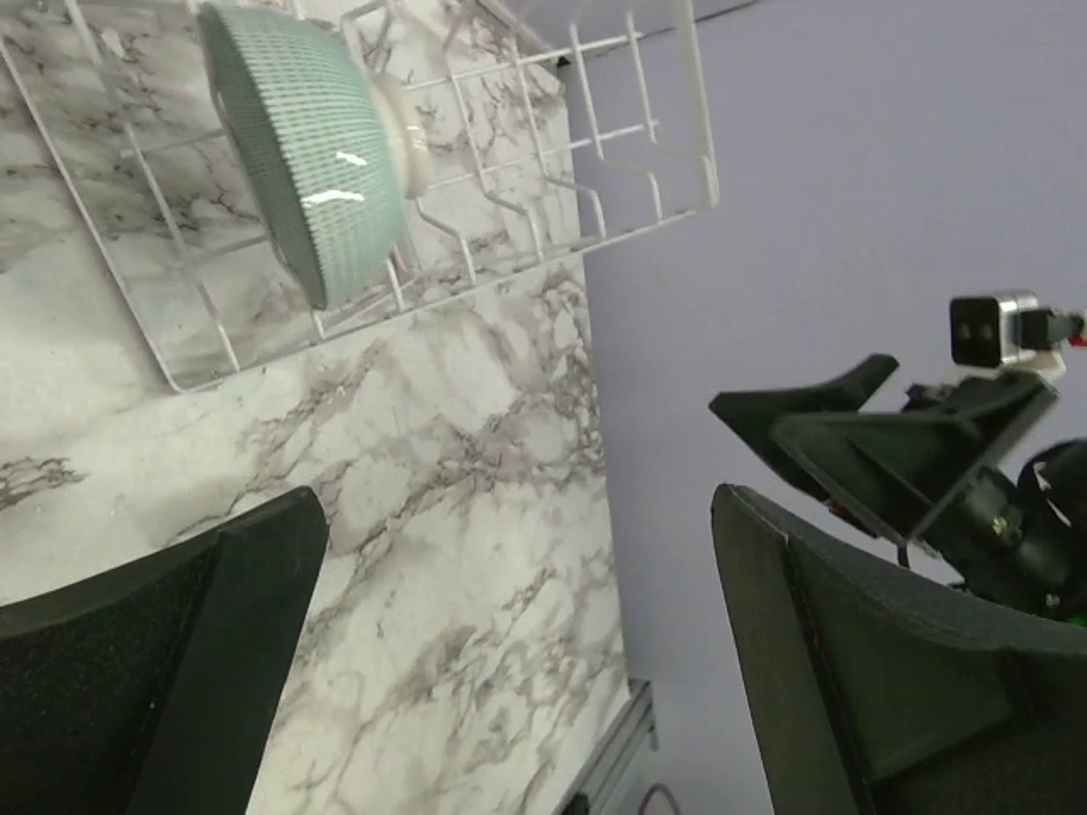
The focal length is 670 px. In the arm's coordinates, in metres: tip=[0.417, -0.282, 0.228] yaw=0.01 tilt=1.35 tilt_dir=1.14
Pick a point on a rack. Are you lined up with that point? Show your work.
Rack: at (133, 136)
Spot straight below the gripper: (35, 525)
Offset right in the image ~ 0.011 m
Offset up in the image ~ 0.166 m
Image right, in the arm's axes = (cos(yaw), sin(yaw)) = (cos(0.01), sin(0.01)) = (1.000, 0.010)
Image up, in the arm's axes = (-sin(yaw), cos(yaw)) = (-0.010, 1.000)
Move = offset right * image right + offset up * image up = 0.011 * (1.000, 0.010) + 0.166 * (-0.010, 1.000) = (0.009, 0.166) m
Target = tip + move = (0.417, -0.282) + (0.009, 0.166) = (0.426, -0.116) m
Distance to move = sqrt(0.009**2 + 0.166**2) = 0.166 m
Lined up (within 0.02 m)? 0.166 >= 0.02, so no
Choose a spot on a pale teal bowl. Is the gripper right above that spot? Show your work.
Pale teal bowl: at (318, 134)
Spot straight below the gripper: (35, 525)
Offset right in the image ~ 0.003 m
Offset up in the image ~ 0.120 m
Image right, in the arm's axes = (cos(yaw), sin(yaw)) = (cos(0.01), sin(0.01)) = (1.000, 0.010)
Image up, in the arm's axes = (-sin(yaw), cos(yaw)) = (-0.010, 1.000)
Move = offset right * image right + offset up * image up = 0.003 * (1.000, 0.010) + 0.120 * (-0.010, 1.000) = (0.002, 0.120) m
Target = tip + move = (0.417, -0.282) + (0.002, 0.120) = (0.419, -0.162) m
Distance to move = sqrt(0.002**2 + 0.120**2) = 0.120 m
Lined up (within 0.02 m)? 0.120 >= 0.02, so no
